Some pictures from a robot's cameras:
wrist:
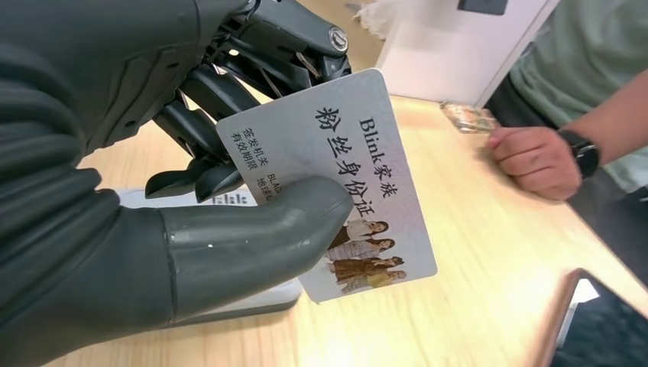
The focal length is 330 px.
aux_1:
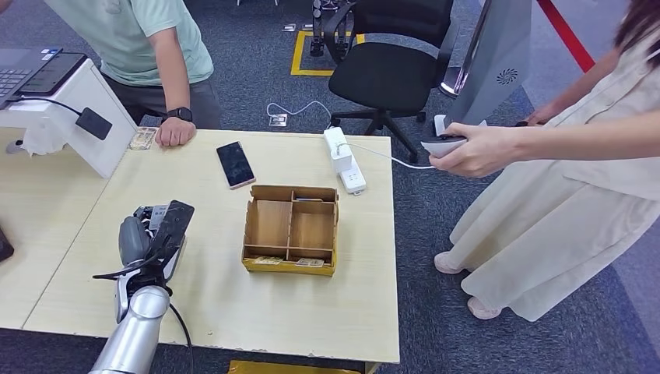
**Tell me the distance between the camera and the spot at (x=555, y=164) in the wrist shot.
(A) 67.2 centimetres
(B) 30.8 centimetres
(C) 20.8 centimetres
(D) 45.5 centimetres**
(D)

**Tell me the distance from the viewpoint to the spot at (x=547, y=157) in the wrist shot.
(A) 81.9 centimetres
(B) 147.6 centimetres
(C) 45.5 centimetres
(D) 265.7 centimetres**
(C)

